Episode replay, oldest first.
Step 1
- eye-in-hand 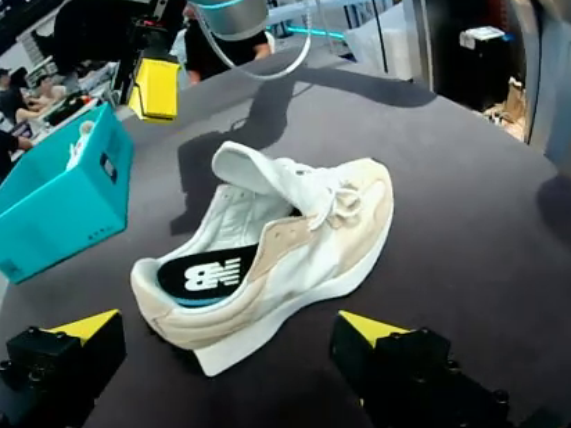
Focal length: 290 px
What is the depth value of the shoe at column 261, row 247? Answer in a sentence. It's 204 millimeters away.
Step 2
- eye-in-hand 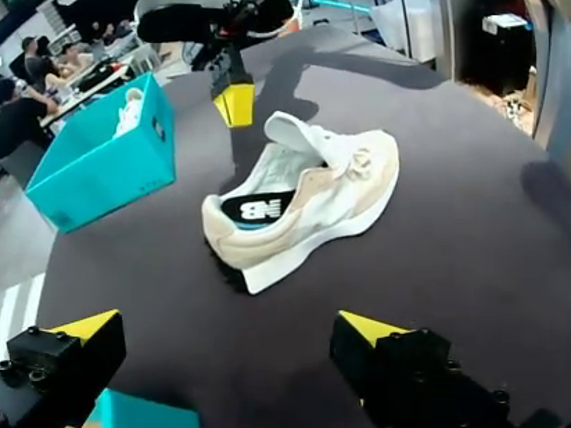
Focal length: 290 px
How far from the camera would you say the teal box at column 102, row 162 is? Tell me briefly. Roughly 443 millimeters.
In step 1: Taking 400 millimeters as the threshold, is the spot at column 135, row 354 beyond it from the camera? No.
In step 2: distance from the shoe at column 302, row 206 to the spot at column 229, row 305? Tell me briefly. Best guess: 152 millimeters.
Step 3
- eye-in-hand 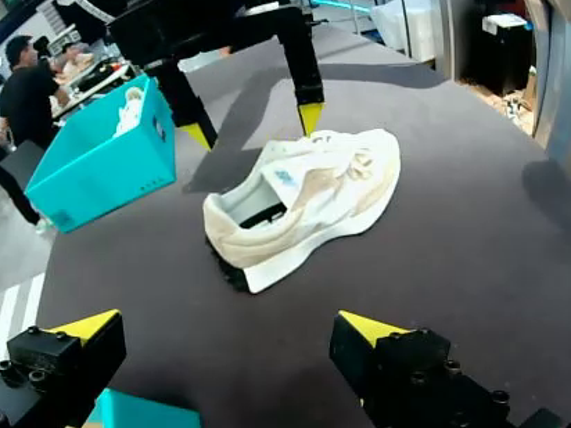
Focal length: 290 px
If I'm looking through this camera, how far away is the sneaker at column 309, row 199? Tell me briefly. Looks like 307 millimeters.
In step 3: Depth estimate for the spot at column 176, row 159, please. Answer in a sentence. Its depth is about 578 millimeters.
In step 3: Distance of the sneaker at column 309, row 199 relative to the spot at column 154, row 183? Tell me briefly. About 347 millimeters, straight-line.
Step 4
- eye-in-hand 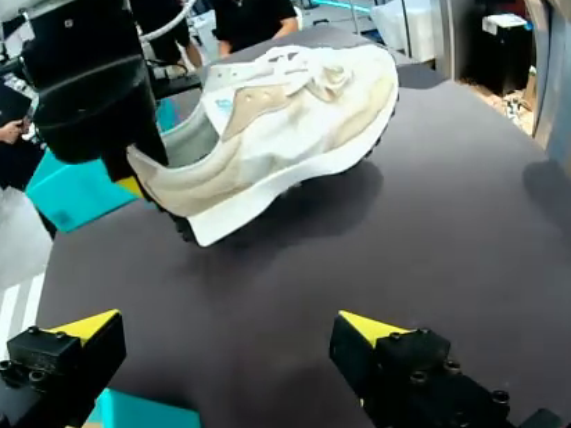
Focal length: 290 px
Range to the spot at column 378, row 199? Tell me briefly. 393 millimeters from the camera.
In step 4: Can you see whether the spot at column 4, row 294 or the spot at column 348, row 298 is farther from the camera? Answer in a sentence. The spot at column 4, row 294 is the more distant one.
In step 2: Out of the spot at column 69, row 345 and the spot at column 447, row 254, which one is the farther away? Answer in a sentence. I think the spot at column 447, row 254.
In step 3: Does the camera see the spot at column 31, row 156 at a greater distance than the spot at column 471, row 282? Yes.
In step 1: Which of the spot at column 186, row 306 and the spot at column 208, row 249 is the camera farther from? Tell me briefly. Looks like the spot at column 208, row 249.
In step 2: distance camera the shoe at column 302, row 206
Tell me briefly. Approximately 304 millimeters.
